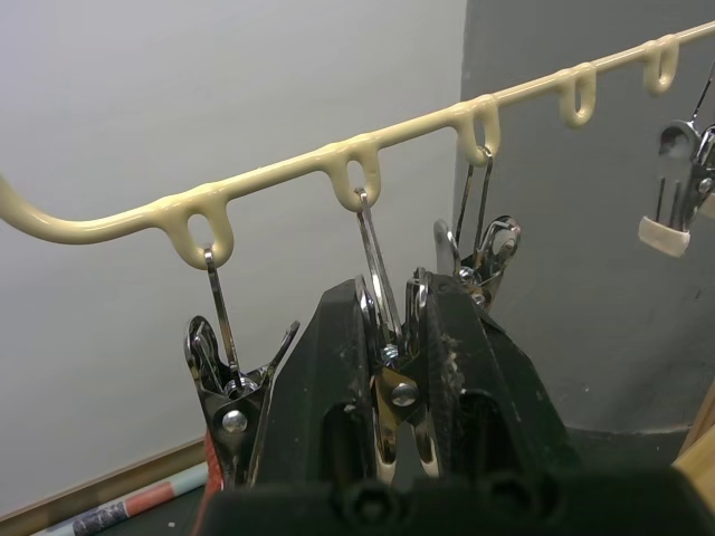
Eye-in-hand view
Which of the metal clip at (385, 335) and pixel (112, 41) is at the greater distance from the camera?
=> Pixel (112, 41).
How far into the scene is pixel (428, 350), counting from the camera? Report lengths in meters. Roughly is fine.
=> 0.08 meters.
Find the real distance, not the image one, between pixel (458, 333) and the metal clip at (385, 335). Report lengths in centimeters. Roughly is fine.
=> 3 centimeters.
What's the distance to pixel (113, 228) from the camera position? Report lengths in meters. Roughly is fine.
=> 0.10 meters.
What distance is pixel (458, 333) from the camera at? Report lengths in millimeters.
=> 75 millimeters.
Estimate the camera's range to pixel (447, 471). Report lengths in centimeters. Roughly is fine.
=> 7 centimeters.
